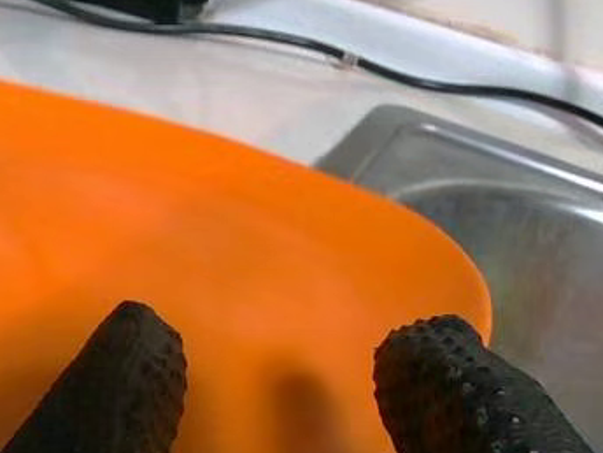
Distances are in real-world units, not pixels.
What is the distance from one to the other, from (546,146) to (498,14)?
88 millimetres

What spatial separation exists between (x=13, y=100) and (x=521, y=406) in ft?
0.65

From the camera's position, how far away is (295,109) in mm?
363

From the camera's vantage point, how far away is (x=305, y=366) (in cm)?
13.8

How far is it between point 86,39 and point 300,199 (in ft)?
0.76

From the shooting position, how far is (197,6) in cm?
44.1

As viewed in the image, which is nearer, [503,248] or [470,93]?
[503,248]

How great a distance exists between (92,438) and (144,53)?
0.34m

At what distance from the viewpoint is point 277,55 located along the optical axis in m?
0.43

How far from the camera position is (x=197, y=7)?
44.3 cm

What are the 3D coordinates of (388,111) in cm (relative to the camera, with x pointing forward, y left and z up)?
(38.0, -4.5, 6.0)

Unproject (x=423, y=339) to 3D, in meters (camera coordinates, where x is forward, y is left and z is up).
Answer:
(0.095, -0.016, -0.015)

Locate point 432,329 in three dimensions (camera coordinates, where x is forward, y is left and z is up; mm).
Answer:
(96, -18, -14)

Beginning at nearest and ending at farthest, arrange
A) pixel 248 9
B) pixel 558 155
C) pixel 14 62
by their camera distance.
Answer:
1. pixel 14 62
2. pixel 558 155
3. pixel 248 9

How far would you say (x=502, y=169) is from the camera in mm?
352

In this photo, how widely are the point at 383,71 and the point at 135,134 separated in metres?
0.24

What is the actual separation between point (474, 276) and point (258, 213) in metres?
0.06

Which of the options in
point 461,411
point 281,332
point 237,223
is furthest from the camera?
point 237,223

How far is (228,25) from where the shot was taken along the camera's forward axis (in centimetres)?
42.6

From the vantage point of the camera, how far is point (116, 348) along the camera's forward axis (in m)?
0.08

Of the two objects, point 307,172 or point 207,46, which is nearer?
point 307,172

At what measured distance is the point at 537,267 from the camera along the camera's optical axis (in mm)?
349

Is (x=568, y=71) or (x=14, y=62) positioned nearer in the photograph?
(x=14, y=62)
